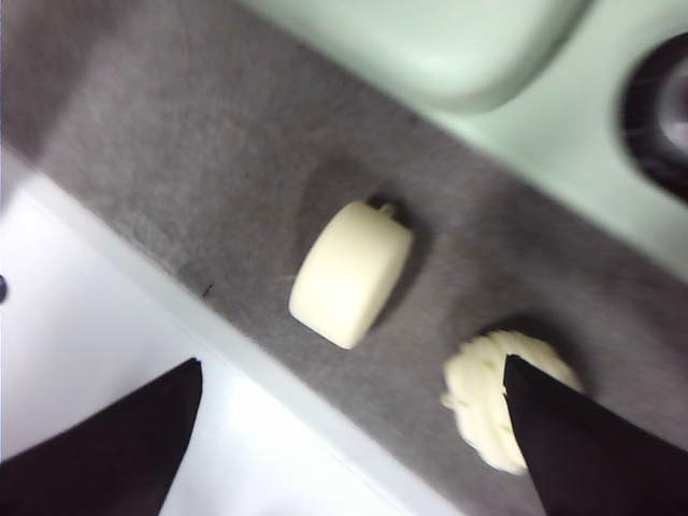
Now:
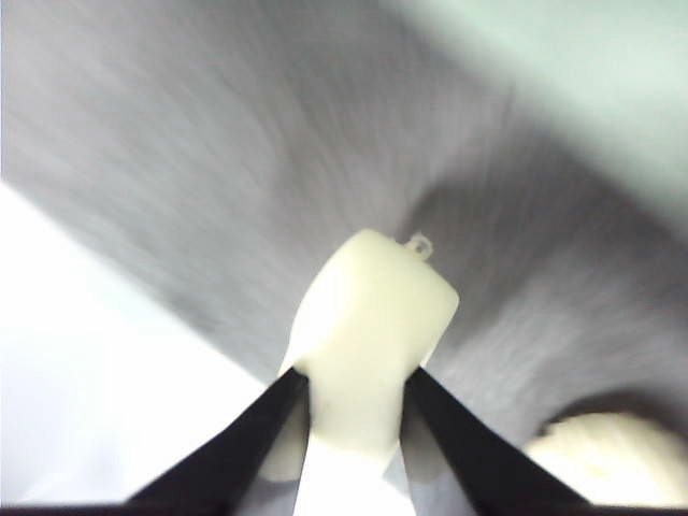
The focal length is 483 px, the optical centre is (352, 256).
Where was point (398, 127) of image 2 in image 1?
[359, 132]
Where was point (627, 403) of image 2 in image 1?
[524, 324]
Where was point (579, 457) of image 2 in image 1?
[485, 354]
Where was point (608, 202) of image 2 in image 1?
[493, 174]
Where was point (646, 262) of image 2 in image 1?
[522, 214]
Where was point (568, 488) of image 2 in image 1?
on the gripper
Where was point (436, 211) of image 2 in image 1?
[385, 187]
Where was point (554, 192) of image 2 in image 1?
[459, 170]
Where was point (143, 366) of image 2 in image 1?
[176, 321]
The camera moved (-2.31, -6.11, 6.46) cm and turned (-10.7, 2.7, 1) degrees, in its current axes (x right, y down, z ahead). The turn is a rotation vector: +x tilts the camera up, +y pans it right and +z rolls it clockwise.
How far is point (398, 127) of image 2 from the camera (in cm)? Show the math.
Same point in image 1: (359, 132)
Lens distortion: small
Without the rotation = (359, 132) rotated by (10.7, -2.7, -1) degrees = (333, 30)
Disparity in y = 30 − 127 = -97 px
Pixels from centre = 30 − 256 = -226 px
Depth = (focal length × move down − pixels from centre × move ahead) ÷ disparity = (483 × (-6.11) − (-226) × 6.46) ÷ (-97) = (-2951.13 − (-1459.96)) ÷ (-97) = -1491.17 ÷ (-97) = 15.4 cm
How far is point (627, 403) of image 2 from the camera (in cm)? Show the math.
Same point in image 1: (524, 324)
Lens distortion: small
Without the rotation = (524, 324) rotated by (10.7, -2.7, -1) degrees = (498, 230)
Disparity in y = 230 − 403 = -173 px
Pixels from centre = 230 − 256 = -26 px
Depth = (focal length × move down − pixels from centre × move ahead) ÷ disparity = (483 × (-6.11) − (-26) × 6.46) ÷ (-173) = (-2951.13 − (-167.96)) ÷ (-173) = -2783.17 ÷ (-173) = 16.1 cm
